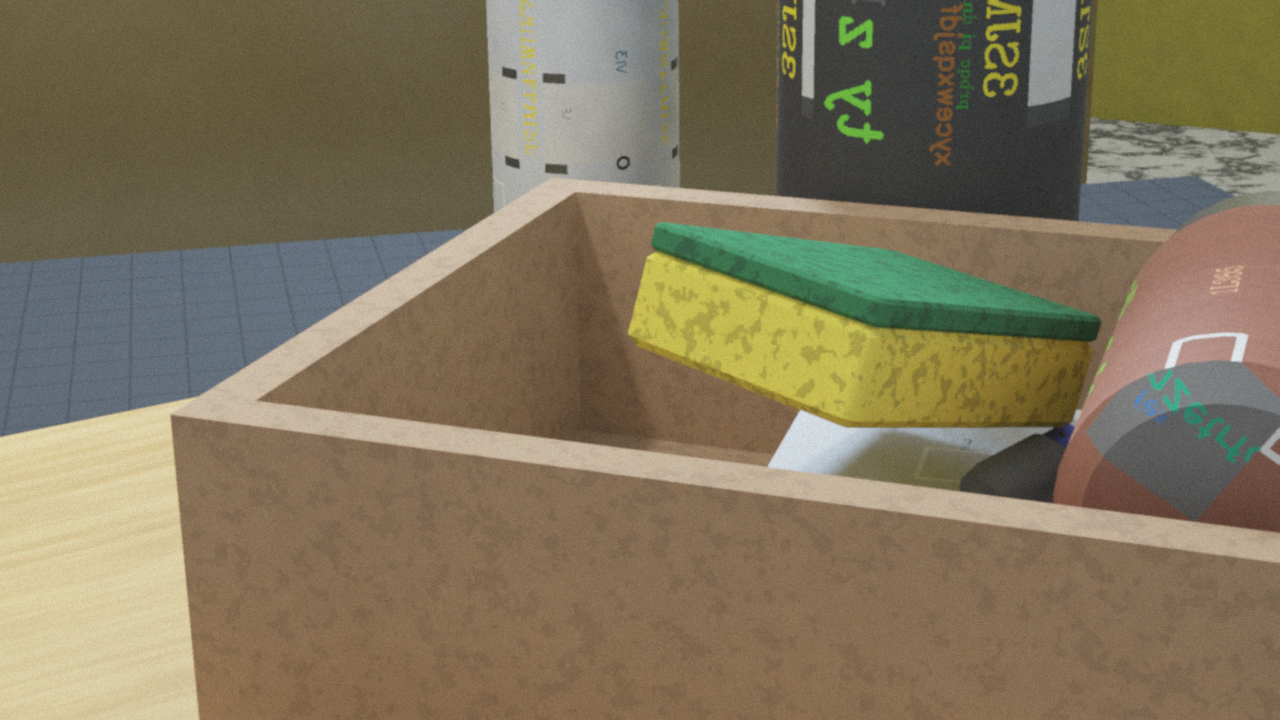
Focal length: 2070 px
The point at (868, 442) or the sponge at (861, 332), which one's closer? sponge at (861, 332)
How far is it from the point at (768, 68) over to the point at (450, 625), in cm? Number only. 59.3
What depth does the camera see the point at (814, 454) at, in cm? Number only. 49.1
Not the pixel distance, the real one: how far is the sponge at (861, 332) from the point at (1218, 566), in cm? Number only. 8.6
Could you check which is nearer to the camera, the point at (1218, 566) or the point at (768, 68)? point at (1218, 566)
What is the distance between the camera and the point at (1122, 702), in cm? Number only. 36.7
